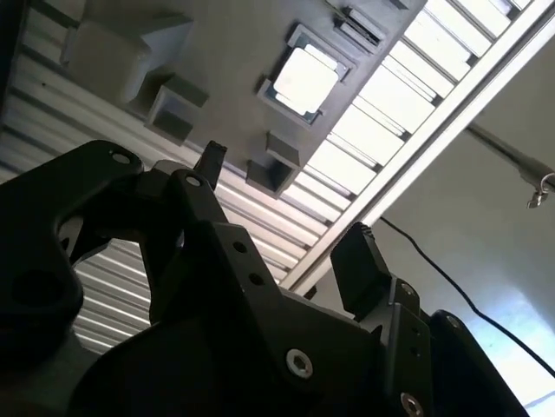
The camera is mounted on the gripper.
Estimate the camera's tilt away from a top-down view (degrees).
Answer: about 32°
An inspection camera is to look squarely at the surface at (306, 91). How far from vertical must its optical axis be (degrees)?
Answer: about 1°
